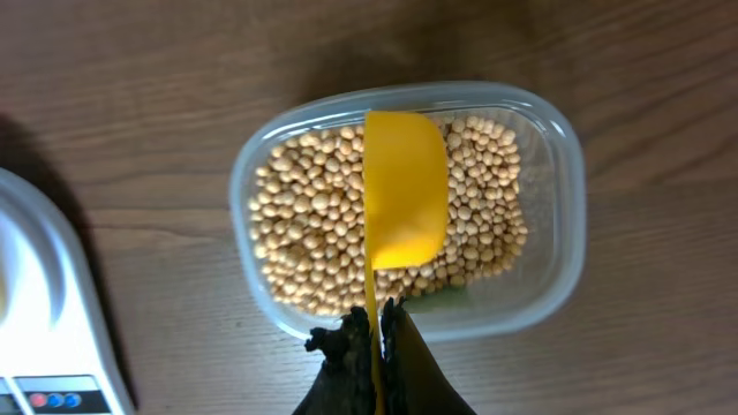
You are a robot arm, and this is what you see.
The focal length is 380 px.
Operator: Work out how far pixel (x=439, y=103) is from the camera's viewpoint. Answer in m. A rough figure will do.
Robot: 0.16
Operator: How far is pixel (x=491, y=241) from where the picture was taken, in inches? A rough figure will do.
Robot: 8
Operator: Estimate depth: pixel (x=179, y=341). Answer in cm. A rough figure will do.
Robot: 29
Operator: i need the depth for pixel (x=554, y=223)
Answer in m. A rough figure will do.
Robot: 0.18
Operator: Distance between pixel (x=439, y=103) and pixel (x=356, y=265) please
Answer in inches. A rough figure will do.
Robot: 3
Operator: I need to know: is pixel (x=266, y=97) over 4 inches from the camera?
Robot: yes
